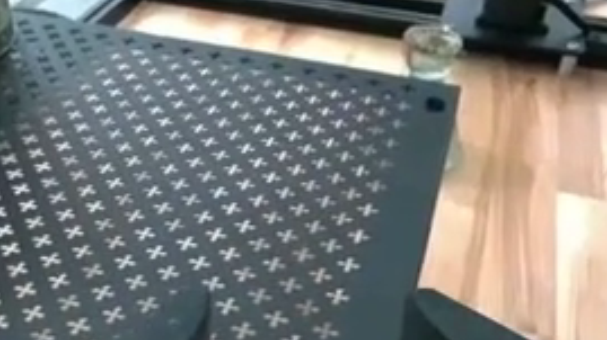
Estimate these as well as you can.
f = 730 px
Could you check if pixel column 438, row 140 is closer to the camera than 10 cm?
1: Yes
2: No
2
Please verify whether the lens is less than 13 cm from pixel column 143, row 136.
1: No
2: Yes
1
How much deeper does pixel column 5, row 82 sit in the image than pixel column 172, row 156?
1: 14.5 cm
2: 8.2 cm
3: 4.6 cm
3
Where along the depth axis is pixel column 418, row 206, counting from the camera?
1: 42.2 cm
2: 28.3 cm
2
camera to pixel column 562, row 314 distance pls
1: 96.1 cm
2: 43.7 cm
2
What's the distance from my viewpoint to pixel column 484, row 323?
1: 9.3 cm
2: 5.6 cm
1
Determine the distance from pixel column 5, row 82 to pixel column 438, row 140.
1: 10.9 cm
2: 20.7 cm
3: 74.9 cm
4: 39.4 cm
2
